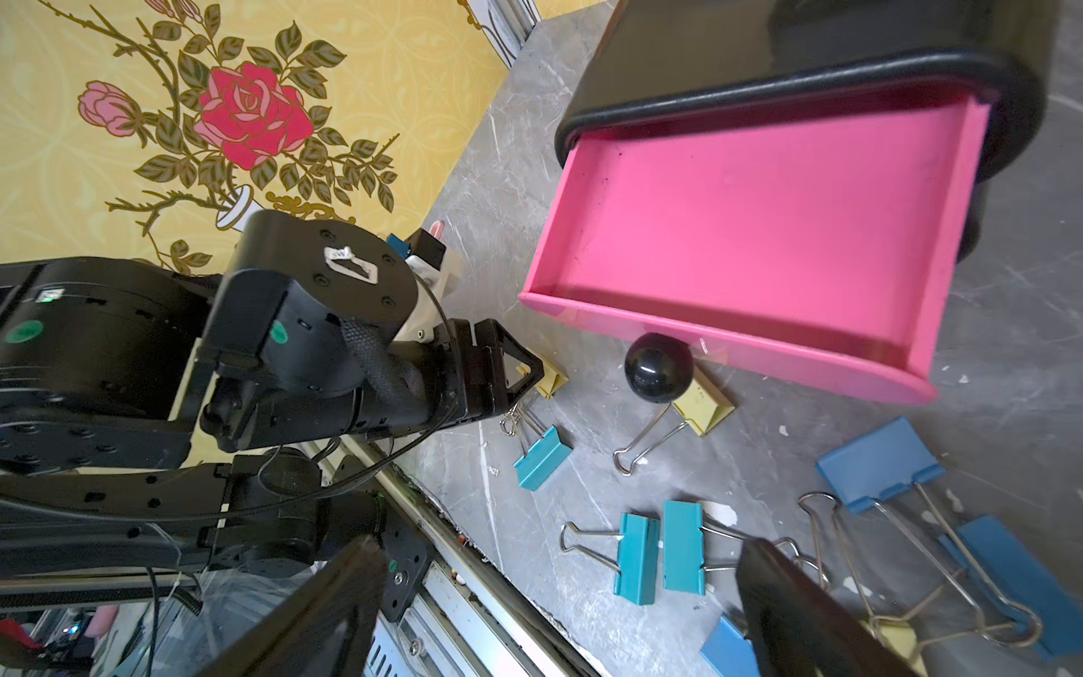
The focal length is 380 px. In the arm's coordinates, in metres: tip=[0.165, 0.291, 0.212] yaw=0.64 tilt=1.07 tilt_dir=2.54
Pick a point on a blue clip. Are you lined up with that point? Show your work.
Blue clip: at (874, 469)
Spot straight below the gripper: (712, 566)
Gap right in the image ~ 0.098 m
Gap up in the image ~ 0.045 m
Image right, in the arm's axes = (cos(yaw), sin(yaw)) = (cos(0.64), sin(0.64)) = (0.802, 0.597)
Image up, in the arm's axes = (-sin(yaw), cos(yaw)) = (-0.597, 0.802)
Move = gap right * image right + gap up * image up = 0.098 * (0.802, 0.597) + 0.045 * (-0.597, 0.802) = (0.052, 0.095) m
Target = tip + move = (0.165, 0.291) + (0.052, 0.095) = (0.217, 0.386) m
Length of the move = sqrt(0.052**2 + 0.095**2) = 0.108 m
Lined up (within 0.02 m)? 0.108 >= 0.02, so no
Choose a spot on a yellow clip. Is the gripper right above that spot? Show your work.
Yellow clip: at (701, 405)
Spot straight below the gripper: (712, 566)
Gap right in the image ~ 0.013 m (measured parallel to the ground, though from here the point appears left of the landing spot)
Gap up in the image ~ 0.096 m
Image right, in the arm's axes = (cos(yaw), sin(yaw)) = (cos(0.64), sin(0.64)) = (0.802, 0.597)
Image up, in the arm's axes = (-sin(yaw), cos(yaw)) = (-0.597, 0.802)
Move = gap right * image right + gap up * image up = 0.013 * (0.802, 0.597) + 0.096 * (-0.597, 0.802) = (-0.047, 0.085) m
Target = tip + move = (0.165, 0.291) + (-0.047, 0.085) = (0.118, 0.376) m
Length of the move = sqrt((-0.047)**2 + 0.085**2) = 0.097 m
Lined up (within 0.02 m)? 0.097 >= 0.02, so no
